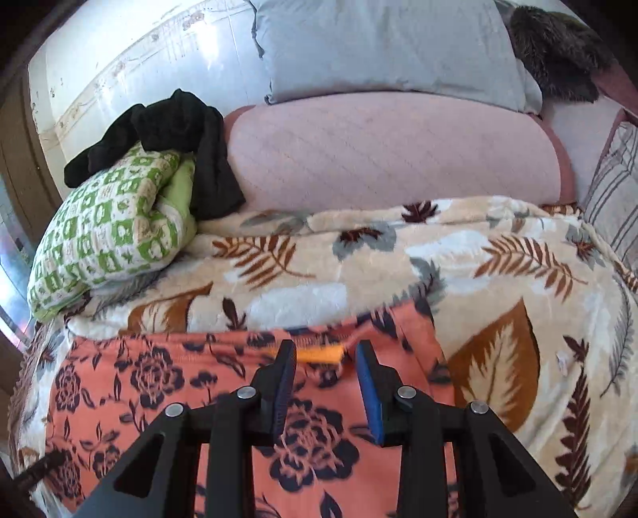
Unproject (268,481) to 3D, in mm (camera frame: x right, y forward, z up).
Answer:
(-40, 130, -144)

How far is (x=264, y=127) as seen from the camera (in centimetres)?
33.1

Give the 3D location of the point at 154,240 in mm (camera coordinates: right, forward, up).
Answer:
(-231, 275, 55)

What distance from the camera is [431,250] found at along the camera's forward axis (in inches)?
11.36

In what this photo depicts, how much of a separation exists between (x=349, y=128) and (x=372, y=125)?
0.035 meters

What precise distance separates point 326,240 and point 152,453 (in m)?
0.312

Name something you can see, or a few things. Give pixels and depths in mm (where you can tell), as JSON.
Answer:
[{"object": "orange label", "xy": [321, 354]}, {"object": "black garment", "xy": [179, 132], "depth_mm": 318}, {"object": "grey pillow", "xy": [382, 48]}, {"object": "pink quilted cover", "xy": [391, 151], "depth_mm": 312}]

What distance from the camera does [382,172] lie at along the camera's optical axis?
0.325 metres

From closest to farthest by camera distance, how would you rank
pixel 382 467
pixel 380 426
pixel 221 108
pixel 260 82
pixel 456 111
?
pixel 380 426 < pixel 382 467 < pixel 456 111 < pixel 260 82 < pixel 221 108

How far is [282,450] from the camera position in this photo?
5.79 inches

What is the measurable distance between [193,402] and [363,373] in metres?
0.173

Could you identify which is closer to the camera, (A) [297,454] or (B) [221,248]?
(A) [297,454]

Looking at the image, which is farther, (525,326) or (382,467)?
(525,326)

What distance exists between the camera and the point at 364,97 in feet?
1.070

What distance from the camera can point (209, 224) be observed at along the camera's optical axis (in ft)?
1.195

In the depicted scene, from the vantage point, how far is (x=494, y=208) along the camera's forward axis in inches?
12.17

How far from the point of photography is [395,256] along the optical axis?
289 mm

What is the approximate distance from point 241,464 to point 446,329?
0.221 m
